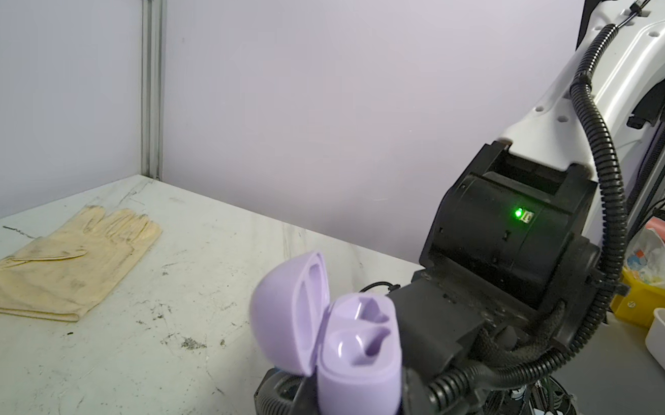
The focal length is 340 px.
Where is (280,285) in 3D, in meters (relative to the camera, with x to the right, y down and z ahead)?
(-0.012, 0.018, 0.086)

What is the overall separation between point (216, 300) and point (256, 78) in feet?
1.449

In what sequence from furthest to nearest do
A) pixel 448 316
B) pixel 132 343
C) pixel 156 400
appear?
pixel 132 343
pixel 156 400
pixel 448 316

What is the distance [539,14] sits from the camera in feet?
1.829

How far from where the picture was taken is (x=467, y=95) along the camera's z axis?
2.070ft

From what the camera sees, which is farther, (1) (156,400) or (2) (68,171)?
(2) (68,171)

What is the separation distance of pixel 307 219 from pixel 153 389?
1.572ft

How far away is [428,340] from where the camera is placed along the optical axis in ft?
0.464

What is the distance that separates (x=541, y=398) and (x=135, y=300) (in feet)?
1.761

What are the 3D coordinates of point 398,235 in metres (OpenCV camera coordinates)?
(0.150, 0.058, 0.762)

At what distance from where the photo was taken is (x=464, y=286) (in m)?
0.197

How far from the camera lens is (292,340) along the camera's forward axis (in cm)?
8.1

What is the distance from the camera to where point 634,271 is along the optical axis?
63.9 cm

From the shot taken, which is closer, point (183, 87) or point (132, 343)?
point (132, 343)

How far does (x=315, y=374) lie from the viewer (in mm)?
88

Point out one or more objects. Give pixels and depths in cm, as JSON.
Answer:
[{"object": "open case", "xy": [361, 340], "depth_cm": 8.4}]

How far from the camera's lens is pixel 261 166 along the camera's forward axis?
2.599ft

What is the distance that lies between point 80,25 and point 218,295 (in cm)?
50.1
